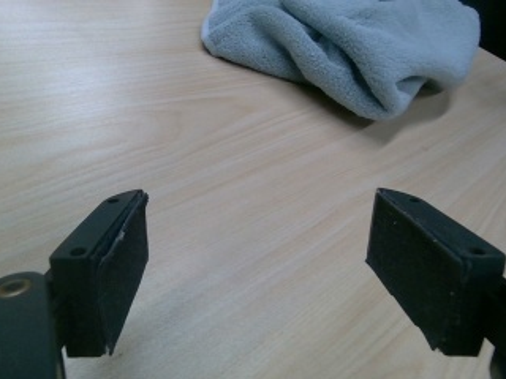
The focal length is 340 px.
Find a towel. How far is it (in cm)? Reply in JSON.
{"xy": [358, 46], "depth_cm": 24.1}
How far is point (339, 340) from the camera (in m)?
0.153
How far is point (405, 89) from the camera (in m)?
0.258
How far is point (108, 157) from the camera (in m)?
0.185
